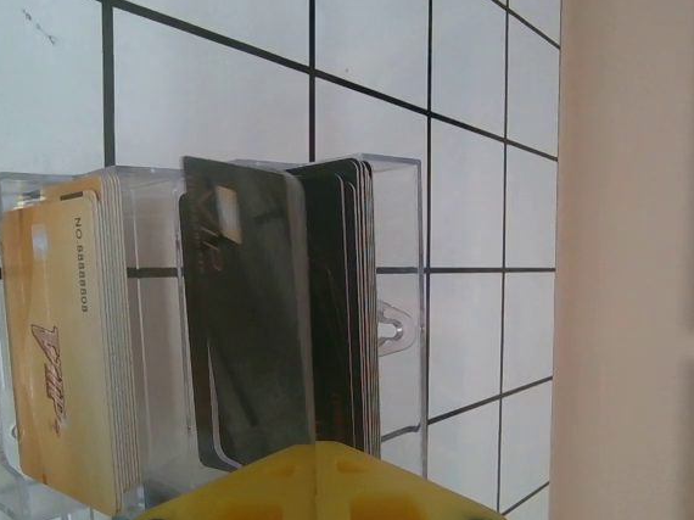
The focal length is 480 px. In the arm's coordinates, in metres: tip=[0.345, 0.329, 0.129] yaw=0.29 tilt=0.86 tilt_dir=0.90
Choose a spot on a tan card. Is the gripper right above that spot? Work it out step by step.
Tan card: pixel (56, 361)
Going straight down, the gripper lands at: (102, 388)
Error right in the image ≈ -0.025 m
Error up in the image ≈ 0.016 m
Image right, in the arm's axes = (cos(yaw), sin(yaw)) = (cos(0.29), sin(0.29)) = (0.958, 0.286)
Image up, in the arm's axes = (-sin(yaw), cos(yaw)) = (-0.286, 0.958)
Move = error right · image right + error up · image up = -0.025 · (0.958, 0.286) + 0.016 · (-0.286, 0.958) = (-0.029, 0.008) m
New position = tip + move = (0.345, 0.329) + (-0.029, 0.008) = (0.316, 0.337) m
Distance to move = √((-0.029)² + 0.008²) = 0.030 m
Lined up (within 0.02 m)? 0.030 ≥ 0.02, so no
